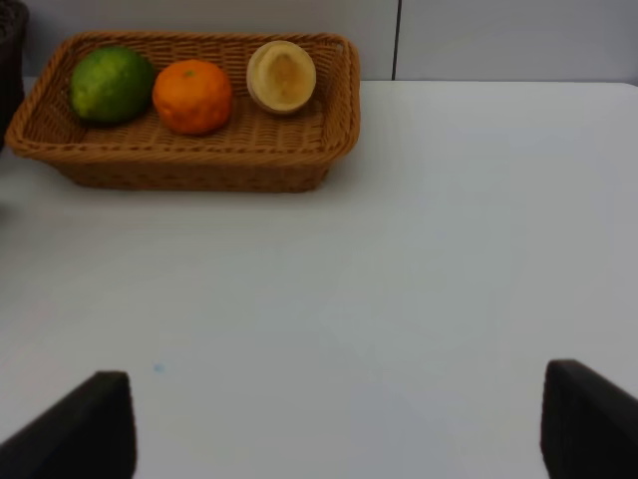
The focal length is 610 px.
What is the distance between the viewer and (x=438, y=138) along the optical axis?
0.660 meters

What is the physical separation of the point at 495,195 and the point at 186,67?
13.21 inches

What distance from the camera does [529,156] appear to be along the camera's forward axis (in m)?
0.639

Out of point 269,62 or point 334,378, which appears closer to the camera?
point 334,378

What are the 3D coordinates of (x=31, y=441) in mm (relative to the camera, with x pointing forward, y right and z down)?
(90, -43, 29)

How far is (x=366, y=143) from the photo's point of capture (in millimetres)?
652

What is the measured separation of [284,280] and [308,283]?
21 millimetres

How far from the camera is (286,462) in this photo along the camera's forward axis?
40.2 cm

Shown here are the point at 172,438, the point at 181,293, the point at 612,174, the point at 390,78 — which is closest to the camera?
the point at 172,438

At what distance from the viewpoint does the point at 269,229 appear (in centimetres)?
55.9

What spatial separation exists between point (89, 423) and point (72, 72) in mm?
627

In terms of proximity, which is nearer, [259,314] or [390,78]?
[259,314]

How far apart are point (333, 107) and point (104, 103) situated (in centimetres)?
23.5

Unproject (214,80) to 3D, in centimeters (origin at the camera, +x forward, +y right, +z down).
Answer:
(62.3, -10.9, -16.5)

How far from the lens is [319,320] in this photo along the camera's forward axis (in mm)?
485

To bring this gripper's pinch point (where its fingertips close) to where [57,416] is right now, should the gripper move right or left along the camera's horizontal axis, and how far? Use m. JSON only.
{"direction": "left", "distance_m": 0.044}

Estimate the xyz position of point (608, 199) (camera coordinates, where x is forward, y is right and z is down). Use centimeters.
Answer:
(59.5, 27.9, -4.1)

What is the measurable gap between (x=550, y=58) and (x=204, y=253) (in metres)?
0.480

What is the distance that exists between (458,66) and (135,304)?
0.478 m

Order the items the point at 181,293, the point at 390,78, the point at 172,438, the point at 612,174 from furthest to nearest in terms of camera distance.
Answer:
the point at 390,78, the point at 612,174, the point at 181,293, the point at 172,438

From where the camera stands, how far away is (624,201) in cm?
59.3

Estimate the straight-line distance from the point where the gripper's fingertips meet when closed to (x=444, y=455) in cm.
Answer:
31.8

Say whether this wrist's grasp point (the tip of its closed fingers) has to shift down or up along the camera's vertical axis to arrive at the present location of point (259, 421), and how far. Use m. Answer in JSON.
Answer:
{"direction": "down", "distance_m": 0.095}

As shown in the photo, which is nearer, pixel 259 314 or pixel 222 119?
pixel 259 314

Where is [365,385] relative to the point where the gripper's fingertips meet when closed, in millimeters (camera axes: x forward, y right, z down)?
(324, 30, 75)

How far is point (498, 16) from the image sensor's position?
0.692 metres

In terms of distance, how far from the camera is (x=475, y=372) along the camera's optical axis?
0.454 metres
